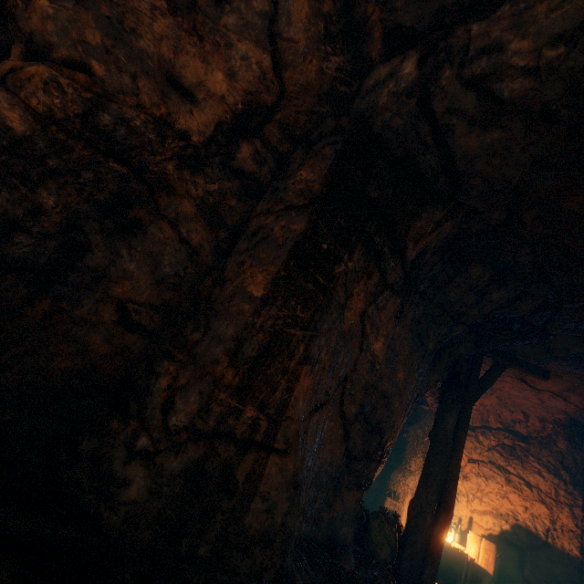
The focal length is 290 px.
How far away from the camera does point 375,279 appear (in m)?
3.67

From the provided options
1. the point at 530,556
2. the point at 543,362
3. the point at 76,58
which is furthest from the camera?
the point at 530,556

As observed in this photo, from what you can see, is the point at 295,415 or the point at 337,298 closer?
the point at 295,415

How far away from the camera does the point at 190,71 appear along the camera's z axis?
307 centimetres

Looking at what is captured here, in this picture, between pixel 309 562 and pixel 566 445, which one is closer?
pixel 309 562

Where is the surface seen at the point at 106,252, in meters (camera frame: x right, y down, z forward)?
(-1.90, -0.41, 2.99)

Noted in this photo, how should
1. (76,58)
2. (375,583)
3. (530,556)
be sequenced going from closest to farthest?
1. (76,58)
2. (375,583)
3. (530,556)

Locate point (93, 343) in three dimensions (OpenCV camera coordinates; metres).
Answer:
(-1.94, 0.51, 2.86)

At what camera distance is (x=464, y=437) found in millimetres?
5090

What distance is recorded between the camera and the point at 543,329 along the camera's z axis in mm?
5172

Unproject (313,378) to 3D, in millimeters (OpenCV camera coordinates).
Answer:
(216, 869, 2941)

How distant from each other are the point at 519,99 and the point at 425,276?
2515 mm

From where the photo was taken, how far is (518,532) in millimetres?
7410

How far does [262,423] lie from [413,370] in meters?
3.23

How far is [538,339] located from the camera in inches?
209

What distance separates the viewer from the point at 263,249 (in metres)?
2.97

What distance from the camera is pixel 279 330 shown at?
2664 millimetres

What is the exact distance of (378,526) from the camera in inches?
186

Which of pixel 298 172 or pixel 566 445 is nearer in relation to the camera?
pixel 298 172

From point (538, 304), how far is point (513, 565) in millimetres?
7162

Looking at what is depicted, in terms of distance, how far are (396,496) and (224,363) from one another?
9.36 metres

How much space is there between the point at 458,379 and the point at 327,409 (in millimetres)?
3371

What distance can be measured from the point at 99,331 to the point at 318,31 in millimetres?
3866
